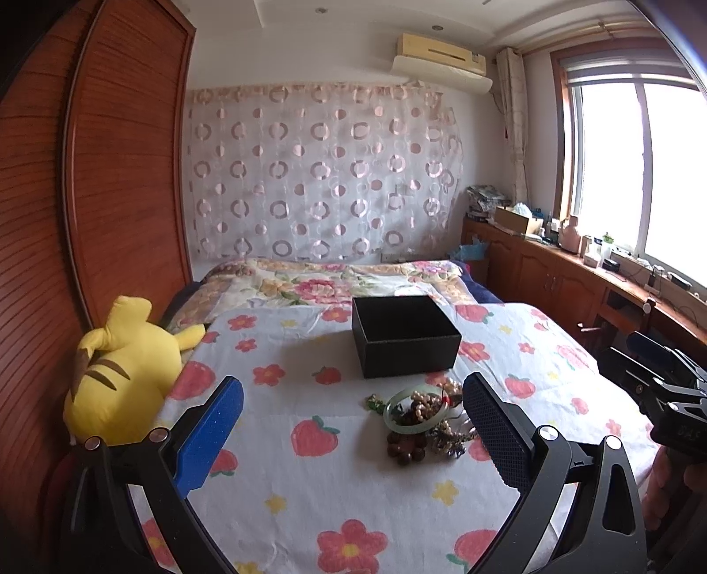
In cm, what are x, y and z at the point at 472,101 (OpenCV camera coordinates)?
(107.4, -179.7, 178.5)

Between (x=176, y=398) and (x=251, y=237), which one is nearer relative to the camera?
(x=176, y=398)

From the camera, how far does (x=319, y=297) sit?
3.851 ft

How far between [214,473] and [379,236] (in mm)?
2191

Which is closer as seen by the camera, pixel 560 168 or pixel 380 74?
pixel 560 168

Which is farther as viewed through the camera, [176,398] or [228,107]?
[228,107]

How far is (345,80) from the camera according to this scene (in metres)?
1.64

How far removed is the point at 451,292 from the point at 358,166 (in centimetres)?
131.1

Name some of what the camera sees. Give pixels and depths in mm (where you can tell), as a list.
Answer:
- flowered quilt (335, 283): 1325 mm
- yellow plush toy (119, 371)
- flowered cloth (309, 389): 318 mm
- wooden wardrobe (88, 199)
- green jade bangle (413, 409)

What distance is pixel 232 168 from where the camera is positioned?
71.02 inches

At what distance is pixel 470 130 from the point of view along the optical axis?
6.269 feet

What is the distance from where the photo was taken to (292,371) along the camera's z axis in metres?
0.35

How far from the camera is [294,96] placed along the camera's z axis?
1.64m

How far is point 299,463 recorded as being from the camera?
0.22 metres

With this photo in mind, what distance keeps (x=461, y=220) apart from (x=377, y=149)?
98.3 centimetres

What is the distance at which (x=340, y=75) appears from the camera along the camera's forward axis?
5.290ft

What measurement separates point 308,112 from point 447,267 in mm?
1561

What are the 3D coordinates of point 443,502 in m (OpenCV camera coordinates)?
(0.080, 0.179, 0.182)
